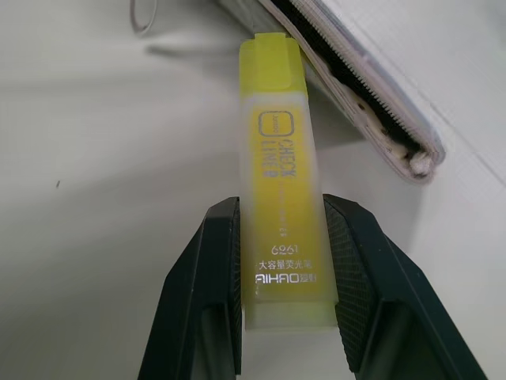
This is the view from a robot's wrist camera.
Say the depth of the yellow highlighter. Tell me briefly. Approximately 0.077 m.
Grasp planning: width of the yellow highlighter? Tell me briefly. Probably around 0.022 m.
